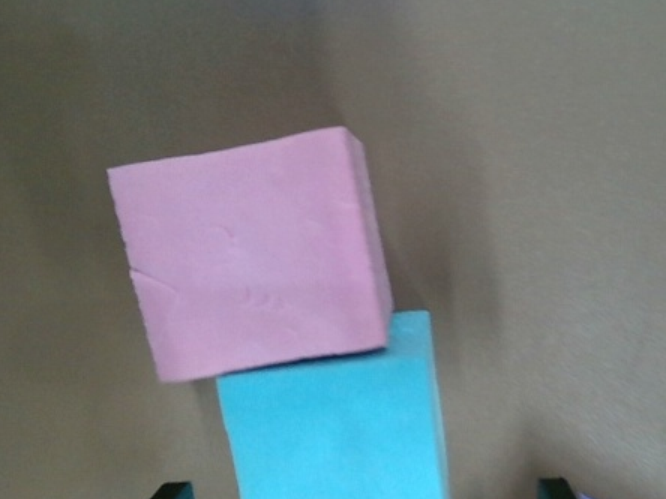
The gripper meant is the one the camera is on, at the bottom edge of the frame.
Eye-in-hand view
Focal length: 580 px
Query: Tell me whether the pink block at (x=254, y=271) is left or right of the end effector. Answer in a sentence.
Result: Aligning the TCP with the pink block at (x=254, y=271) requires a shift to the left.
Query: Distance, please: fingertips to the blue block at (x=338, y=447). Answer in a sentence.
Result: The blue block at (x=338, y=447) is located 1.6 cm from the end effector's fingertips.
